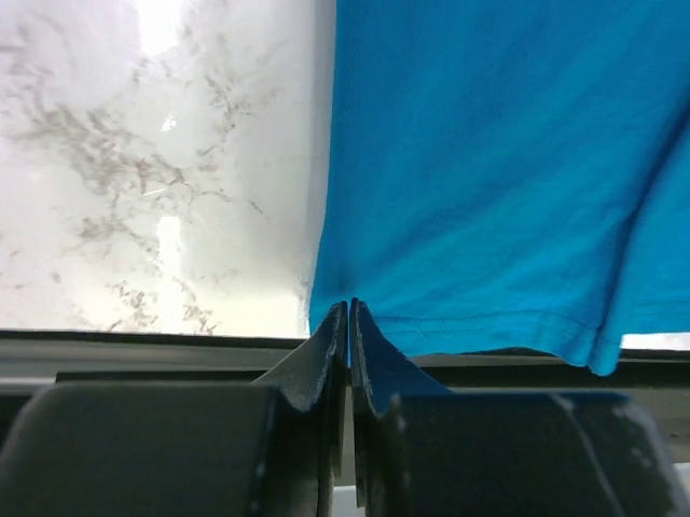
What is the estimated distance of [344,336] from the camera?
12.6cm

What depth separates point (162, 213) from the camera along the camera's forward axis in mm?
127

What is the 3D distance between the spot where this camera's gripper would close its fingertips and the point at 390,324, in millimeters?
27

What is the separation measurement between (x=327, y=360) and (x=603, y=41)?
10.9 cm

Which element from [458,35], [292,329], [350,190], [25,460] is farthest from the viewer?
[292,329]

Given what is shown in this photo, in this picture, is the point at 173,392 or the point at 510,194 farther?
the point at 510,194

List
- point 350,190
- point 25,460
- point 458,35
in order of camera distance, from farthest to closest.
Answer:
1. point 350,190
2. point 458,35
3. point 25,460

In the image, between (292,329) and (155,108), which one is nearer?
(155,108)

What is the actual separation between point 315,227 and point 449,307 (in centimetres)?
6.5

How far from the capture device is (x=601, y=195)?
0.142 metres

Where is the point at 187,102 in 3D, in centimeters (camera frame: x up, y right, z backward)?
(4.0, -4.1, -10.6)

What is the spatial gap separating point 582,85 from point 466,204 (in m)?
0.046

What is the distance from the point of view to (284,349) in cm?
18.1

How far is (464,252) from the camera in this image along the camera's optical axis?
14.9cm

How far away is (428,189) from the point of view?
0.434 feet

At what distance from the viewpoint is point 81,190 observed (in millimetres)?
117

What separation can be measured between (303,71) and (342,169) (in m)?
0.030

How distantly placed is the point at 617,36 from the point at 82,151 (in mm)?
144

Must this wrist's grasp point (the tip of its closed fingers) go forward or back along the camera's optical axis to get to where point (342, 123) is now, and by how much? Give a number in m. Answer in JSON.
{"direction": "back", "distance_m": 0.035}

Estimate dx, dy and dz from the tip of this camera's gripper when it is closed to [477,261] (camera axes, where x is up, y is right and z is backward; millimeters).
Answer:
(18, 47, -3)

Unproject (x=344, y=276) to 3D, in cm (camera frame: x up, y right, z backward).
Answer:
(-0.6, -0.2, -15.0)

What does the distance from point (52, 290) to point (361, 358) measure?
0.111m

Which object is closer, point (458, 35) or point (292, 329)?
point (458, 35)

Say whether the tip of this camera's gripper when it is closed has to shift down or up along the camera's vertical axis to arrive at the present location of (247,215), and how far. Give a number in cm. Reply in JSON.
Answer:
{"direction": "up", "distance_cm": 3.2}

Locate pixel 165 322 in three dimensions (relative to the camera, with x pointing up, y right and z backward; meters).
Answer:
(-0.023, -0.070, -0.158)

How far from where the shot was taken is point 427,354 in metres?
0.199

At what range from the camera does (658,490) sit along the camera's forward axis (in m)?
0.030
